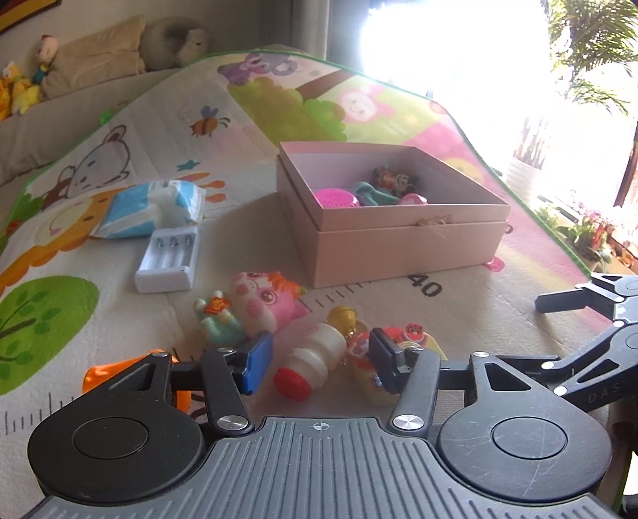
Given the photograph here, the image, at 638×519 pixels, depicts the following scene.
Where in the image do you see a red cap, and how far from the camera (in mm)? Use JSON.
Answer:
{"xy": [293, 384], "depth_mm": 144}

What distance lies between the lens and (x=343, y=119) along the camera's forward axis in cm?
50.8

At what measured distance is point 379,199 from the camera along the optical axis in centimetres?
33.1

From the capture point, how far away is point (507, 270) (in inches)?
10.86

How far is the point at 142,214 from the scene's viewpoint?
0.25 metres

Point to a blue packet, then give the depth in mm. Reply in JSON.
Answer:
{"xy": [148, 212], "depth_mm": 255}

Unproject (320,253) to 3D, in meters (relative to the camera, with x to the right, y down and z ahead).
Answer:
(0.000, -0.007, 0.214)

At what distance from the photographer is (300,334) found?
0.20 m

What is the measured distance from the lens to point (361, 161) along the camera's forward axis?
384 millimetres

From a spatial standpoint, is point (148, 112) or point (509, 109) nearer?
point (148, 112)

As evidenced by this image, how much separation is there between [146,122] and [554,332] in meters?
0.76

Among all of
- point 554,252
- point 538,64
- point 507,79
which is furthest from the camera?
point 507,79

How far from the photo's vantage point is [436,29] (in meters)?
1.77

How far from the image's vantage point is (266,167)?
460 mm

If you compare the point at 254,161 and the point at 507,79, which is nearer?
the point at 254,161

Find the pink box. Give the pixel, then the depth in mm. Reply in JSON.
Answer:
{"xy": [399, 248], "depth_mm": 232}

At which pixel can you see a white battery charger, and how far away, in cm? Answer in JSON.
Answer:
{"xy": [170, 260], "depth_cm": 23.4}

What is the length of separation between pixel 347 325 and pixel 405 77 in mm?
2978

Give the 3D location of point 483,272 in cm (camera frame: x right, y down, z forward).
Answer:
(16.3, 0.9, 26.8)

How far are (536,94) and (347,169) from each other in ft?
6.09

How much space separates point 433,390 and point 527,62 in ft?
7.37

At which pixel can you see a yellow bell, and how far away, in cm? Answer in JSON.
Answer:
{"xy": [343, 317], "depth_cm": 18.3}

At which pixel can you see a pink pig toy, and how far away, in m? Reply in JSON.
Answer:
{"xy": [263, 304], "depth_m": 0.169}
